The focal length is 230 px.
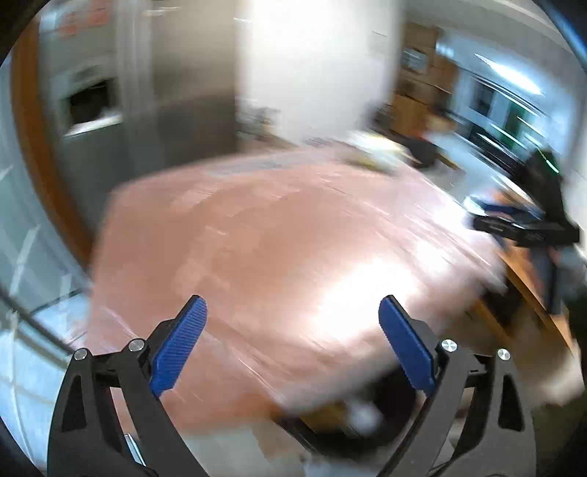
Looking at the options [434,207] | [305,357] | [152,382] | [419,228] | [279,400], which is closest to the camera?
[152,382]

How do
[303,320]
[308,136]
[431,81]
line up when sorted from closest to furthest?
[303,320], [308,136], [431,81]

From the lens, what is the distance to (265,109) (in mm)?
1594

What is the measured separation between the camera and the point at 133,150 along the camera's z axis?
2.335 feet

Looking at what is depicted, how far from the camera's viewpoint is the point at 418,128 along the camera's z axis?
306.1 cm

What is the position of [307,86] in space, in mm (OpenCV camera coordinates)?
(152, -1368, 1673)

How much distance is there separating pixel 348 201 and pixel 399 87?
4.16 m

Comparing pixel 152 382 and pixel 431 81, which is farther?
pixel 431 81

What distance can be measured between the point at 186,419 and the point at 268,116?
1.86 metres

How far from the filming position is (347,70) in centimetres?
171.4

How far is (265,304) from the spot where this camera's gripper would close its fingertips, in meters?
0.11

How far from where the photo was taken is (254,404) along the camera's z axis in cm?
15.8

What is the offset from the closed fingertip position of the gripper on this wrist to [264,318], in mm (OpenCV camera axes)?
(-26, 46, 88)

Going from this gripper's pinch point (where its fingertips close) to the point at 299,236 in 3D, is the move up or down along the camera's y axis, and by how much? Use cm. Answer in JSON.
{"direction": "up", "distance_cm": 3.9}

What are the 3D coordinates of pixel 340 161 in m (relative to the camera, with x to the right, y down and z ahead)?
(0.113, -0.177, 0.485)

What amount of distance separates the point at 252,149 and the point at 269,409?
1546mm

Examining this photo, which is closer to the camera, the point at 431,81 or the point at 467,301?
the point at 467,301

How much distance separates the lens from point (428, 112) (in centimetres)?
288.3

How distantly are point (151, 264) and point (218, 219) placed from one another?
4.74 inches

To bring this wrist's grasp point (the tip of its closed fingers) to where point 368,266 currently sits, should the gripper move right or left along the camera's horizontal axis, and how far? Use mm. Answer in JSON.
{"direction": "right", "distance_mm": 99}

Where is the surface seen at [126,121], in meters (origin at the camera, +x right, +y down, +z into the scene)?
(-0.641, -0.462, 0.614)

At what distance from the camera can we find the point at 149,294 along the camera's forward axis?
0.729 feet

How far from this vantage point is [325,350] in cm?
19.7

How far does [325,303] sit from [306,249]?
0.08m

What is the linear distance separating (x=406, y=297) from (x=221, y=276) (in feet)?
0.73

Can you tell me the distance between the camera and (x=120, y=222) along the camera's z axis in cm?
30.5
